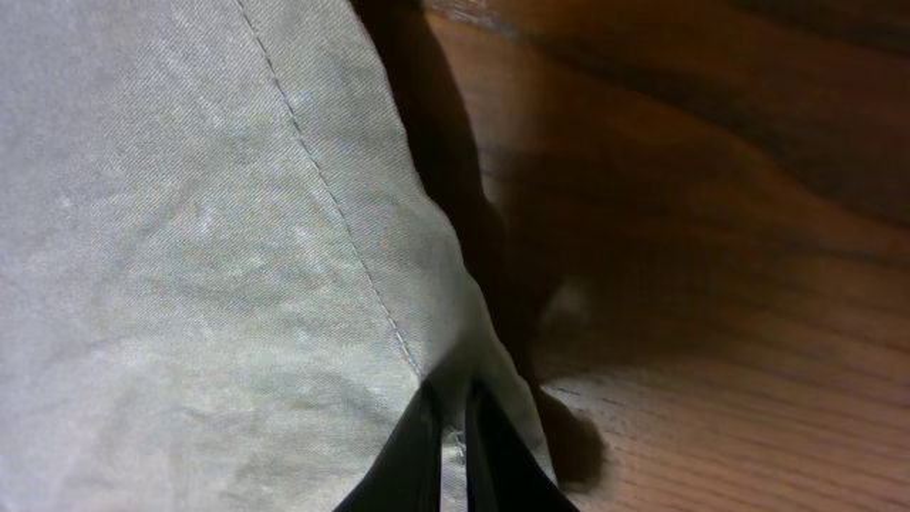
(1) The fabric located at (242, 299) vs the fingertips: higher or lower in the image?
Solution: higher
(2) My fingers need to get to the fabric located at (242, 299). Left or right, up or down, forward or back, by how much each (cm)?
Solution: 4.4 cm left / 2.2 cm up / 1.2 cm forward
